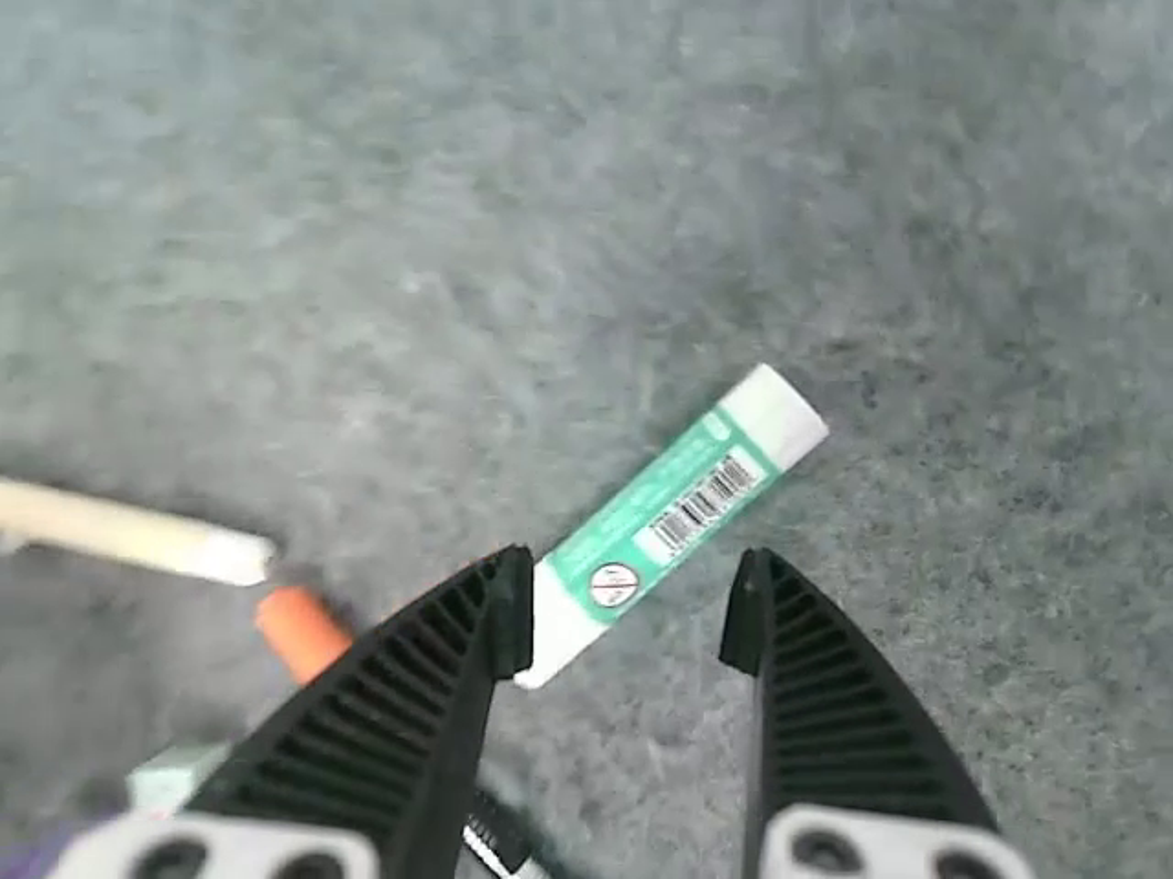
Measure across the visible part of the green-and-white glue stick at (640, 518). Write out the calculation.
Physical span ≈ 1.9 cm
Edge pixels: (618, 493), (680, 563)
Apparent span = √((680 − 618)² + (563 − 493)²) = 94 px
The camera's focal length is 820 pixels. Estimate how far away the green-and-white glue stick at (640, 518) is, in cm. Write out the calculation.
Depth = focal length × physical span / apparent span = 820 × 1.9 / 94 = 16.6 cm
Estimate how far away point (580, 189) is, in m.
0.190
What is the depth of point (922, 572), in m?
0.177
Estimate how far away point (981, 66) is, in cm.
17.7
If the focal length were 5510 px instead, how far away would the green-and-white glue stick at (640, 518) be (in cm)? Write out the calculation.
Depth = focal length × physical span / apparent span = 5510 × 1.9 / 94 = 111.4 cm
